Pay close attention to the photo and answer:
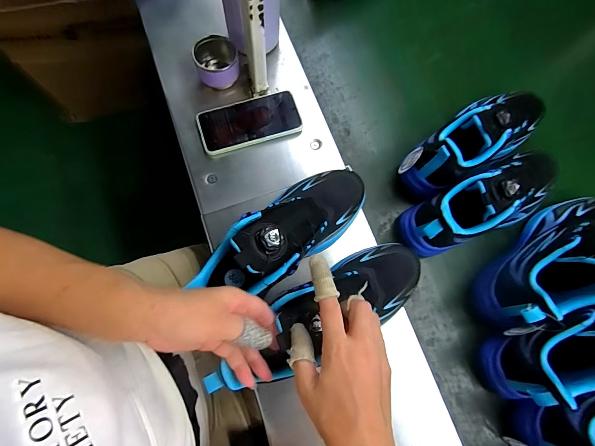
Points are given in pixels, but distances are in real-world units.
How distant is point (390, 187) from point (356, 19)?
0.358m

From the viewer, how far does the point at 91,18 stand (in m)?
0.841

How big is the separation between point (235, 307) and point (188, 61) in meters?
0.450

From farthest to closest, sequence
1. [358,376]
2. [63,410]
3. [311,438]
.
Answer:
[311,438]
[358,376]
[63,410]

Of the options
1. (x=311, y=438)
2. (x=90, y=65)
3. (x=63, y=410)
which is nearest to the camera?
(x=63, y=410)

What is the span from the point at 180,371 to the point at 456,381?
38.0 centimetres

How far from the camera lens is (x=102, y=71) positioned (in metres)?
1.061

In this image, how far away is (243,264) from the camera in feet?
1.039

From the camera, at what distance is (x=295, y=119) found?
506mm

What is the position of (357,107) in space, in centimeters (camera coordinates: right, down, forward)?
(10.8, -20.7, 56.1)

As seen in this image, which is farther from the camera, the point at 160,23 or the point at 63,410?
the point at 160,23

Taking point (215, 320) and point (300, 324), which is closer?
point (215, 320)

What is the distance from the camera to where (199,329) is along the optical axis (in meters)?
0.256

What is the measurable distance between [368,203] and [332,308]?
26.8 cm

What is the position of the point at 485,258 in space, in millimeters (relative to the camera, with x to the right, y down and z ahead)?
(317, 59, 528)

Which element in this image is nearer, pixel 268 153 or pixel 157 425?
pixel 157 425

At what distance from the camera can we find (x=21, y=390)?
7.20 inches

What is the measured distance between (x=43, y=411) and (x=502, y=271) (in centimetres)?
51.5

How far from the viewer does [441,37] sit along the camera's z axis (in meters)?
0.625

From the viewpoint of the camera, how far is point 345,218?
1.399 ft

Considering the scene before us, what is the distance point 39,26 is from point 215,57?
2.194ft

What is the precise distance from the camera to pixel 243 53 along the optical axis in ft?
1.777

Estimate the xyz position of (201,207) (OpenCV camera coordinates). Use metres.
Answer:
(-0.148, -0.024, 0.480)
